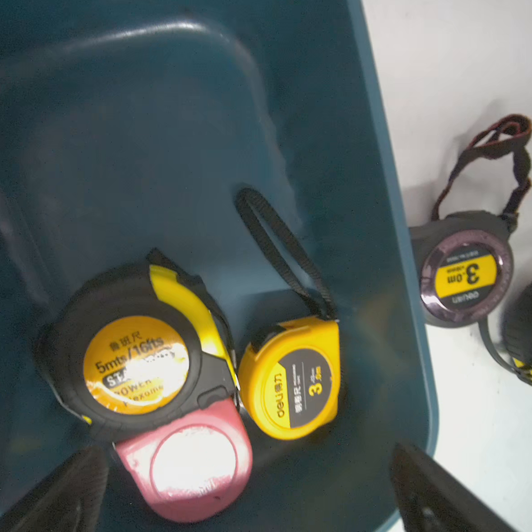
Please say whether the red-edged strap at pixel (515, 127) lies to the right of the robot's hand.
yes

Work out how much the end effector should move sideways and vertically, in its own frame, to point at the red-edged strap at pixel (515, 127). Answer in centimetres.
18.3 cm to the right, 7.9 cm up

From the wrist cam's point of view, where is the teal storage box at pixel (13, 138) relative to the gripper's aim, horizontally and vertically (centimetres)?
9.7 cm to the left, 7.7 cm up

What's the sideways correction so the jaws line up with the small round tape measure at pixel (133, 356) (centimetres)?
4.2 cm to the left

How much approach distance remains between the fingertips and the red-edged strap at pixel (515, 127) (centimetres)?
14.7 cm

